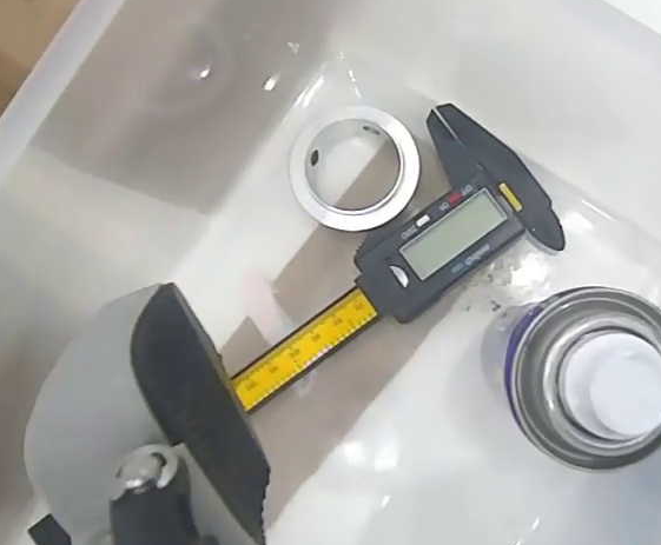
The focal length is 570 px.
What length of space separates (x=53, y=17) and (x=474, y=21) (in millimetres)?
191

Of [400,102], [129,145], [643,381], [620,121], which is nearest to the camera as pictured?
[643,381]

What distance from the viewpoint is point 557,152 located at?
21.3cm

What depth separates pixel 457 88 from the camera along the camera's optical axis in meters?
0.222

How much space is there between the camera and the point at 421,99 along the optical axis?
23.3 cm

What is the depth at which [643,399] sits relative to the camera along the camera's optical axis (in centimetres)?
10.3

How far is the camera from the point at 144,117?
0.599 ft

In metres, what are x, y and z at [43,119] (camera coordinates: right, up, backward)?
(-0.067, 0.036, -0.153)

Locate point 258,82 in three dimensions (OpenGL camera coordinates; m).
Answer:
(-0.026, 0.070, -0.223)

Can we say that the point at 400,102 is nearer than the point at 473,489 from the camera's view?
No

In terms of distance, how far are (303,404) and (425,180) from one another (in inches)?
4.00

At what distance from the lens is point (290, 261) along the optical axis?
23.7cm

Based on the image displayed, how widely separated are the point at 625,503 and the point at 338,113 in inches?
7.46

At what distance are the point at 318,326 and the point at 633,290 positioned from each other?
4.95 inches

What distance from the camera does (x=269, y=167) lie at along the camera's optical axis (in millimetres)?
244

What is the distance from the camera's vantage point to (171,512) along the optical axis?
85mm

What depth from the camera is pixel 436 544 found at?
0.213 metres

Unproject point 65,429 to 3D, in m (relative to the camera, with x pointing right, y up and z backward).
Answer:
(-0.042, -0.025, -0.102)

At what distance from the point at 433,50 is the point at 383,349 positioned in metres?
0.115

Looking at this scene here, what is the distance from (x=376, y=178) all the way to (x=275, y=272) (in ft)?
0.182

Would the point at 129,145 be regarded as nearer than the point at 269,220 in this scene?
Yes

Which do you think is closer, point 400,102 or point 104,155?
point 104,155

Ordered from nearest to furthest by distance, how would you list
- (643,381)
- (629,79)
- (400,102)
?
1. (643,381)
2. (629,79)
3. (400,102)
